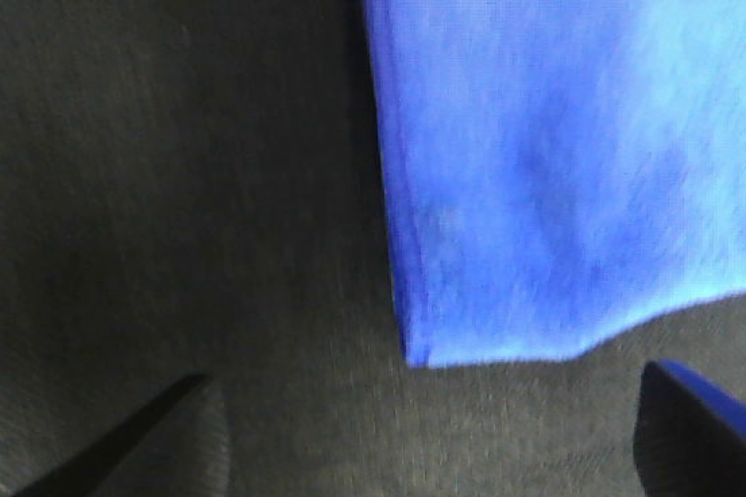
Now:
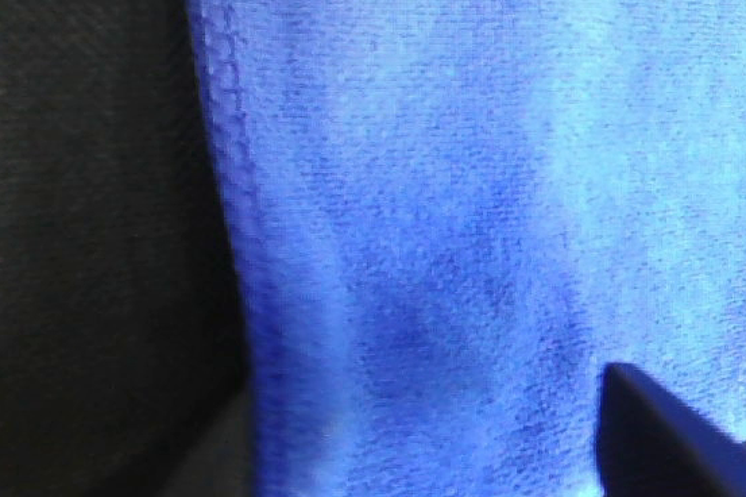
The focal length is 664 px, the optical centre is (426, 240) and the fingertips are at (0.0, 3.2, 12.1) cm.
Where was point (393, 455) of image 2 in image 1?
[520, 249]
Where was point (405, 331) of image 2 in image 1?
[526, 153]
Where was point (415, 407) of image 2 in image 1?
[535, 214]
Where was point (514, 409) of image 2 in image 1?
[618, 218]
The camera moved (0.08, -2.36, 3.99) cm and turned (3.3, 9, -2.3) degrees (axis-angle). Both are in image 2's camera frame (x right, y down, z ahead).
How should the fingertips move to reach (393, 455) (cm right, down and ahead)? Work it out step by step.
Same point in image 1: (520, 249)
Lens distortion: small
With the camera's turn undone = (520, 249) rotated by (-3.3, -9, 2.3) degrees = (414, 289)
Shift in y = 289 - 455 = -166 px
Pixels from centre = 289 - 240 = 49 px
Depth = (focal length × move down - pixels from centre × move ahead) / shift = (664 × (-2.36) - 49 × 3.99) / (-166) = (-1567.04 - 195.51) / (-166) = -1762.55 / (-166) = 10.6 cm
Right of the camera = (x - centre x) × depth / focal length = (393 - 426) × 10.6 / 664 = -0.5 cm
Down from the camera = (y - centre y) × depth / focal length = (455 - 240) × 10.6 / 664 = 3.4 cm
Offset = (right, down, depth) - fingertips = (-0.5, 3.4, 10.6) - (0.0, 3.2, 12.1) = (-0.5, 0.2, -1.5) cm
Would closing now pinch that exact spot? yes
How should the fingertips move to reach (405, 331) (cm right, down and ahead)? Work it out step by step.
Same point in image 1: (526, 153)
Lens distortion: small
With the camera's turn undone = (526, 153) rotated by (-3.3, -9, 2.3) degrees = (423, 194)
Shift in y = 194 - 331 = -137 px
Pixels from centre = 194 - 240 = -46 px
Depth = (focal length × move down - pixels from centre × move ahead) / shift = (664 × (-2.36) - (-46) × 3.99) / (-137) = (-1567.04 - (-183.54)) / (-137) = -1383.5 / (-137) = 10.1 cm
Right of the camera = (x - centre x) × depth / focal length = (405 - 426) × 10.1 / 664 = -0.3 cm
Down from the camera = (y - centre y) × depth / focal length = (331 - 240) × 10.1 / 664 = 1.4 cm
Offset = (right, down, depth) - fingertips = (-0.3, 1.4, 10.1) - (0.0, 3.2, 12.1) = (-0.3, -1.8, -2.0) cm
Would closing now pinch that exact spot? no
